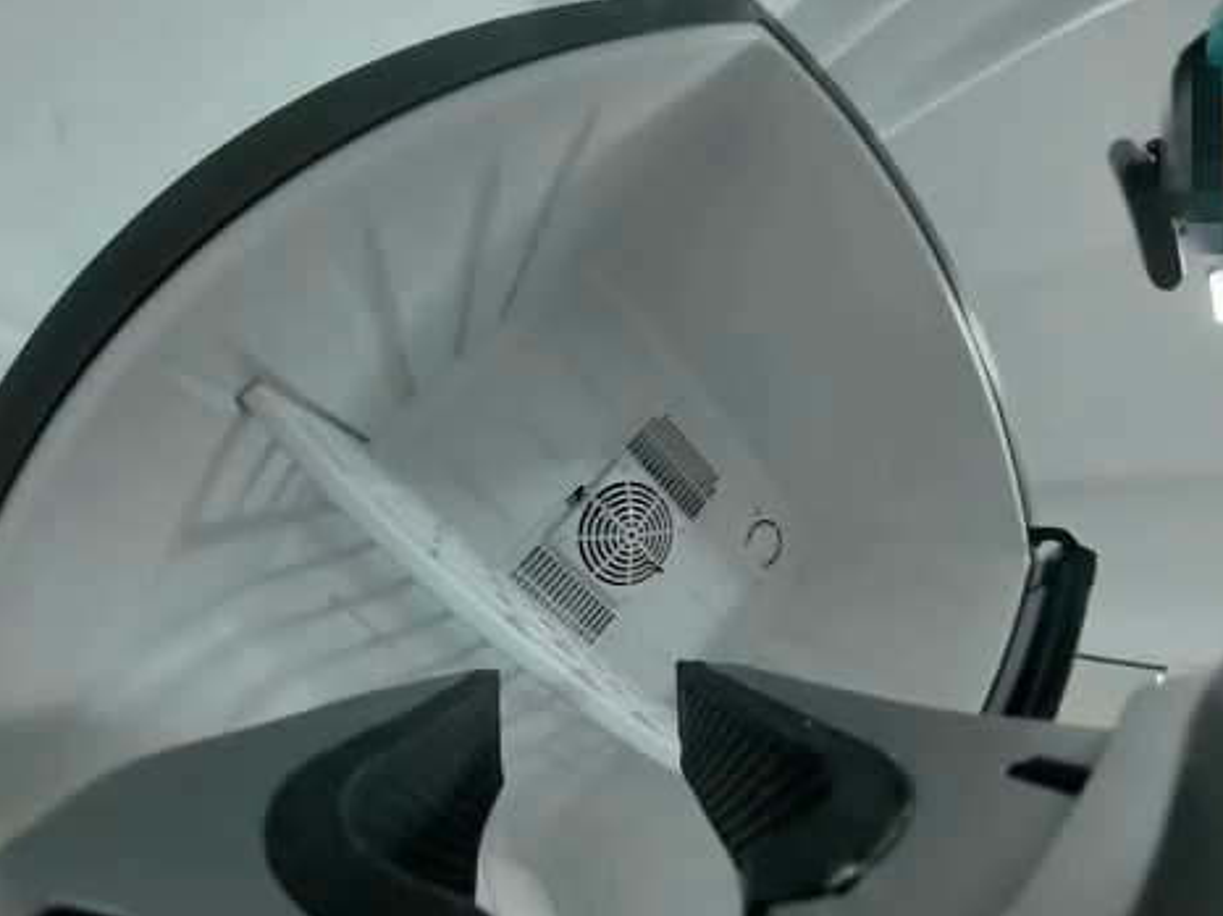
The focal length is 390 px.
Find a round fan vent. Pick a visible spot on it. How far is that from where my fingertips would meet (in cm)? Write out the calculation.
Where the fingertips would meet: at (613, 646), depth ≈ 11.0 cm
Round fan vent: at (623, 536), depth ≈ 30.5 cm
Ahead = object depth - fingertip depth = 30.5 - 11.0 = 19.5 cm
Right of the fingertips ≈ 2.1 cm
Down from the fingertips ≈ 0.3 cm
Distance = sqrt(ahead^2 + right^2 + down^2) = sqrt(19.5^2 + 2.1^2 + 0.3^2) = 19.6 cm
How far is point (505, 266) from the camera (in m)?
0.167
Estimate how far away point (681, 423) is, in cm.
32.5
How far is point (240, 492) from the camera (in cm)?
11.8
